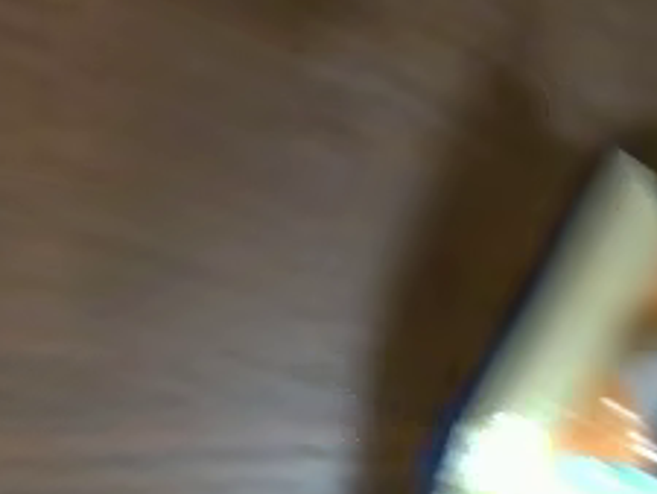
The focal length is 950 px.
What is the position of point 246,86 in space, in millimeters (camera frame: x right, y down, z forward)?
(-11, -21, 129)

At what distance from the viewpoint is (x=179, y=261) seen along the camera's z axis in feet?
0.435

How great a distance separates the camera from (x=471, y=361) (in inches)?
5.98

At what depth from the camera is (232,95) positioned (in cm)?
12.8

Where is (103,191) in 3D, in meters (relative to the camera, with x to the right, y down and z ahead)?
(-0.030, -0.007, 0.127)

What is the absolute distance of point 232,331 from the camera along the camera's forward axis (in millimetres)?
138

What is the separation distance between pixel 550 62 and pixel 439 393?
0.053 metres

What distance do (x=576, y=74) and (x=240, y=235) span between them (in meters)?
0.055

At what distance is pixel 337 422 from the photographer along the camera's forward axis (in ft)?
0.485

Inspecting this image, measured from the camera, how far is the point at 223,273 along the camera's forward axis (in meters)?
0.135

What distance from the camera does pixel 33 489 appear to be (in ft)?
0.445

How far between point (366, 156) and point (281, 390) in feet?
0.122

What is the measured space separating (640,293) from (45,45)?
0.291 feet

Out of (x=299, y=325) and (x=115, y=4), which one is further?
(x=299, y=325)

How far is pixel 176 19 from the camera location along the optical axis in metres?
0.123

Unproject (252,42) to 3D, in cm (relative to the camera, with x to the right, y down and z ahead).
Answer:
(-1.0, -2.7, 12.7)

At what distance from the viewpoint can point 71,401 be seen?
5.26 inches

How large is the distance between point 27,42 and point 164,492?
68 mm
